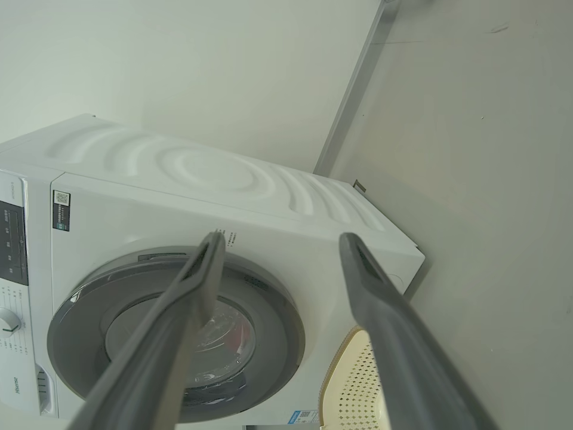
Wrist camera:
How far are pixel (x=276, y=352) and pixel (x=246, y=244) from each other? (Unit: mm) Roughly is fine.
242 mm.

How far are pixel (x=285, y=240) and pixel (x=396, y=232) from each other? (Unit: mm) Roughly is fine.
322 mm.

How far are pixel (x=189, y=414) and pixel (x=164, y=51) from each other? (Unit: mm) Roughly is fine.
982 mm.

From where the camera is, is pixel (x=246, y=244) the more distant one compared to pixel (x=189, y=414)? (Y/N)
N.

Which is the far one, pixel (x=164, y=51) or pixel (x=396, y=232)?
Pixel (x=164, y=51).

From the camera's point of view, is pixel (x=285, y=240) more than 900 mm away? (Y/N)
N.

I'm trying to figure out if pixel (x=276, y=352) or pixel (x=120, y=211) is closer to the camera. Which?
Pixel (x=120, y=211).

